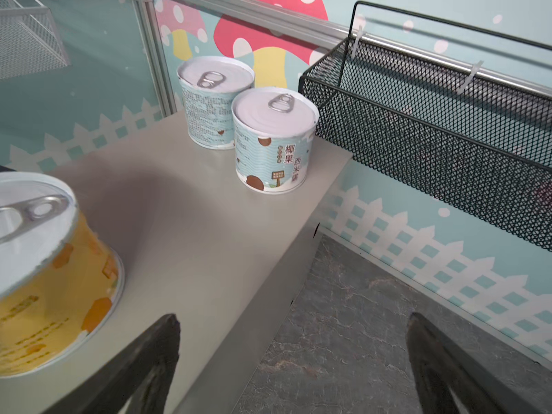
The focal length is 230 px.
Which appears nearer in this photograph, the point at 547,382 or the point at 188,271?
the point at 188,271

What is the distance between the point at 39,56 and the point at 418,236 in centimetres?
76.5

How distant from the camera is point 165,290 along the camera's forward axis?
0.16 m

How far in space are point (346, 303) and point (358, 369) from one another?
116mm

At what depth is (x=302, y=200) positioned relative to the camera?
22.1 cm

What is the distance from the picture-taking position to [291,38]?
0.44 m

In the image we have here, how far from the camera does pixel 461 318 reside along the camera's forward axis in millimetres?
517

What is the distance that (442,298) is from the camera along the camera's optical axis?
1.831 ft

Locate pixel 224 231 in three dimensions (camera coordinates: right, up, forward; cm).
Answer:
(-4.1, -1.8, 19.3)

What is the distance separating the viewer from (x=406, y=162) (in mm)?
265

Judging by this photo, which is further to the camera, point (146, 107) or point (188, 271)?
point (146, 107)

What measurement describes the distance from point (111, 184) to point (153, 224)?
0.198ft

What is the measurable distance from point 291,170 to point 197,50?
0.55 metres

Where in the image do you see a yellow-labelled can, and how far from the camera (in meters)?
[31,268], 0.102 meters

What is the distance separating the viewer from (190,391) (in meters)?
0.13

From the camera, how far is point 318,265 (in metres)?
0.57

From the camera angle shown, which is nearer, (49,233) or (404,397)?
(49,233)

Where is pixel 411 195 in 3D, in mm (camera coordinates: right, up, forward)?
(289, 23, 473)
